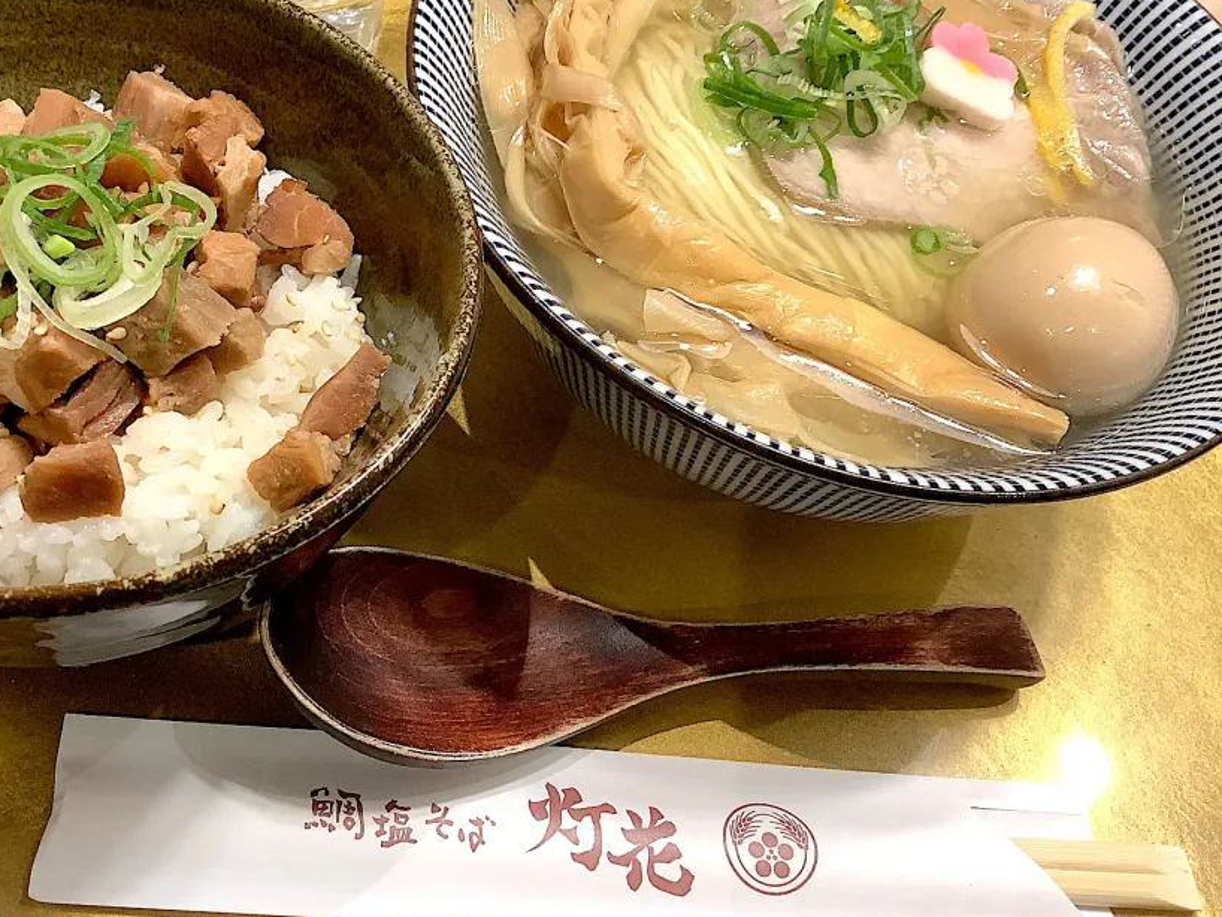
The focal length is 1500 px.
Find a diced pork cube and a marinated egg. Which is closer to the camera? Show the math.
Diced pork cube: pixel (88, 408), depth ≈ 27.5 cm
Marinated egg: pixel (1068, 312), depth ≈ 33.2 cm
Comparison: 27.5 < 33.2
Closer: diced pork cube
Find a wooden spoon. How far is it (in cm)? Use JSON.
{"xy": [559, 656], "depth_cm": 30.3}
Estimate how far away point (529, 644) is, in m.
0.30
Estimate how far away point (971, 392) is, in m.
0.33
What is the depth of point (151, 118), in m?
0.30
